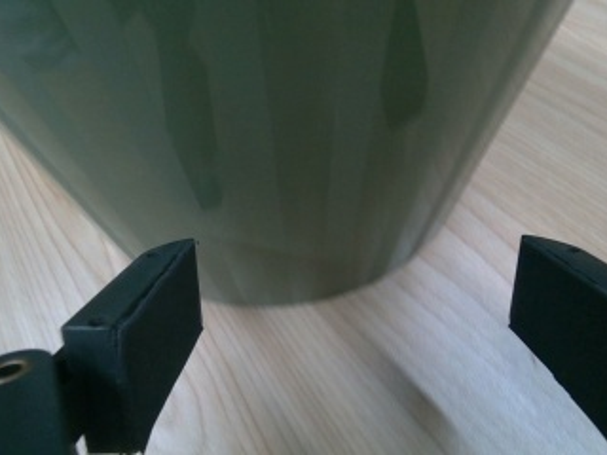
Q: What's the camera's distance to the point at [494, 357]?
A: 13.0 cm
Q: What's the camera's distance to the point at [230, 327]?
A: 13.9 cm
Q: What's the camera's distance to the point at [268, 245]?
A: 10.4 cm
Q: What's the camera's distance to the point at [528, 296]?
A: 8.5 cm
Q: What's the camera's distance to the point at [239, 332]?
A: 13.8 cm
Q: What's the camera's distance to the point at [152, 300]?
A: 6.9 cm
